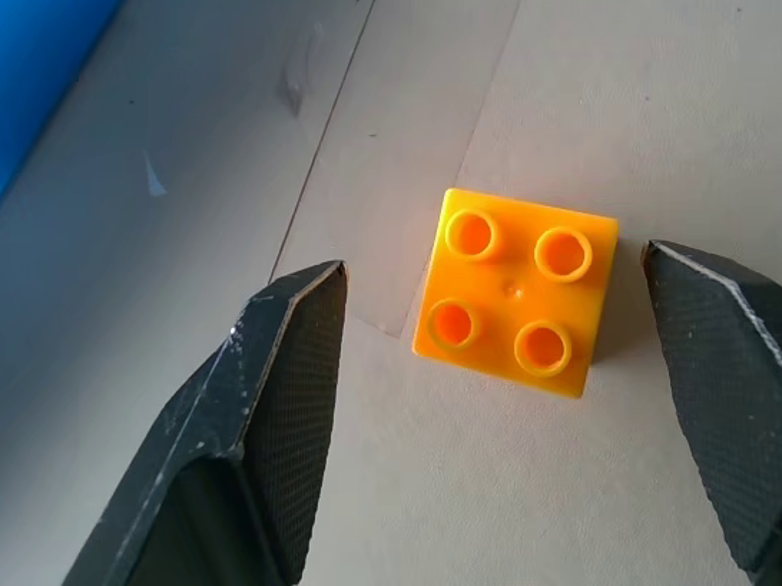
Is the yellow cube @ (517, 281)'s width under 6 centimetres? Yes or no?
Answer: Yes.
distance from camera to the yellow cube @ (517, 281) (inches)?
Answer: 3.7 inches.
